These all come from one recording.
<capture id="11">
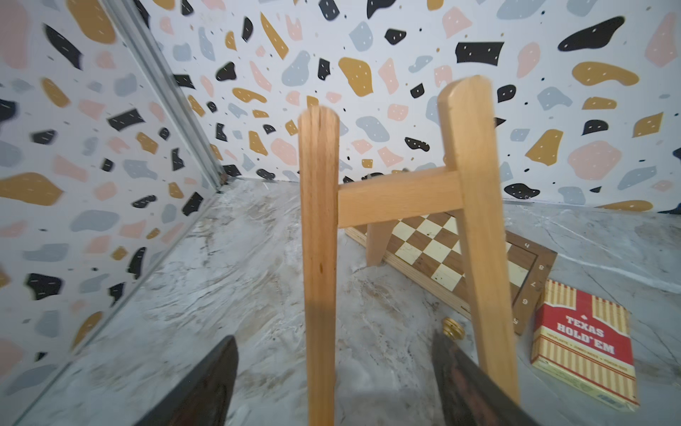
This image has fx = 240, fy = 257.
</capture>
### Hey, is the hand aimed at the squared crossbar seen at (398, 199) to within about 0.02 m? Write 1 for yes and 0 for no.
0

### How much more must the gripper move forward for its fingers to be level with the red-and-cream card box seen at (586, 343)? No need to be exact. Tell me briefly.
Around 0.09 m forward.

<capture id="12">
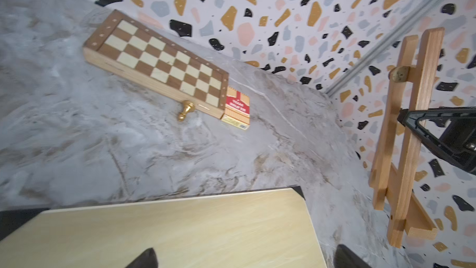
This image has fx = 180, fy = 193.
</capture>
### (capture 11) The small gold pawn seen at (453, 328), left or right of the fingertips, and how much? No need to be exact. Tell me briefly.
About 0.12 m to the right.

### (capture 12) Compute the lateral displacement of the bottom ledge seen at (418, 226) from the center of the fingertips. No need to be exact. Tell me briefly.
Approximately 0.24 m to the right.

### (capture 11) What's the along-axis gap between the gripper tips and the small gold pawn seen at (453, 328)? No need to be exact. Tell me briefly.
0.11 m in the pointing direction.

